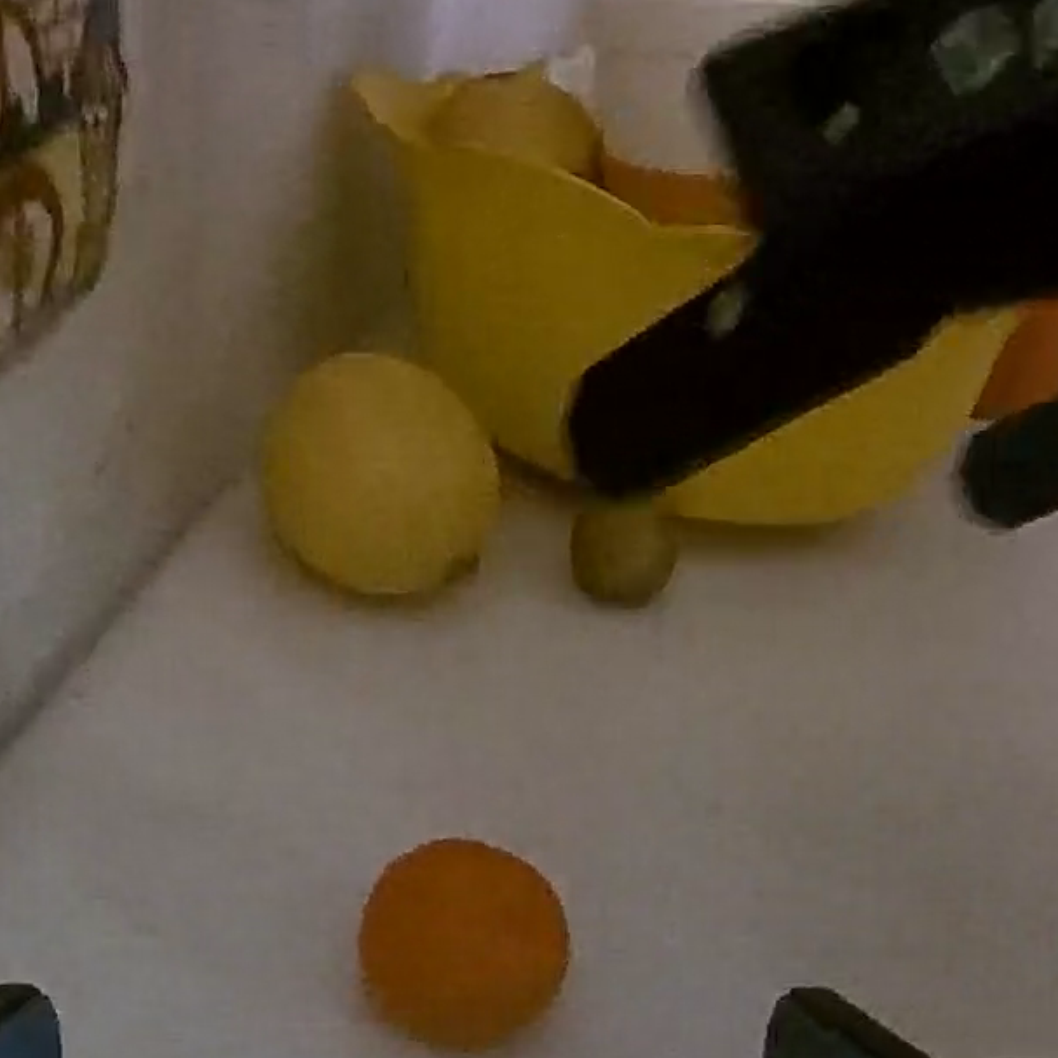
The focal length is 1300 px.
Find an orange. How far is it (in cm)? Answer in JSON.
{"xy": [464, 926], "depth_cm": 19.5}
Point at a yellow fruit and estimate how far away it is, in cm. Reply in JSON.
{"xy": [377, 461], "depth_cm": 28.4}
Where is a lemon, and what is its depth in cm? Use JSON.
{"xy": [511, 115], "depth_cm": 33.6}
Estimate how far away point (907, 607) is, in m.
0.338
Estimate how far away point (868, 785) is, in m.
0.274
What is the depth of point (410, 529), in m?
0.287
